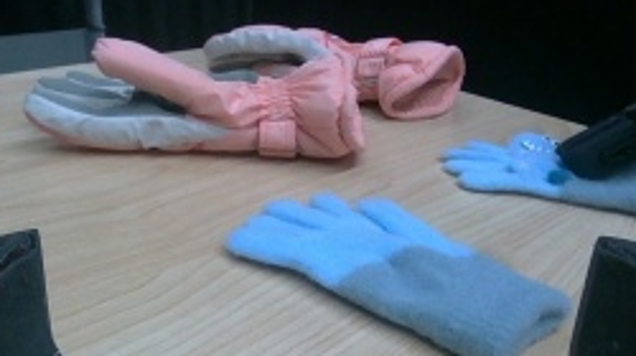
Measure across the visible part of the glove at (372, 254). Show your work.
True span: about 13.1 cm
Endpoints: (265, 206), (548, 334)
Span in pixels = sqrt((548 - 265)^2 + (334 - 206)^2) = 311 px
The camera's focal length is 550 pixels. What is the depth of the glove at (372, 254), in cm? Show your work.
Distance from the camera = focal length * true span / span in pixels = 550 * 13.1 / 311 = 23.2 cm
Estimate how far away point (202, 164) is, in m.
0.332
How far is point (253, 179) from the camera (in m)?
0.317
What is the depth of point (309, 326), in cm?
20.7
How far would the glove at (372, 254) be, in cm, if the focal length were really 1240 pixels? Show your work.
Distance from the camera = focal length * true span / span in pixels = 1240 * 13.1 / 311 = 52.2 cm
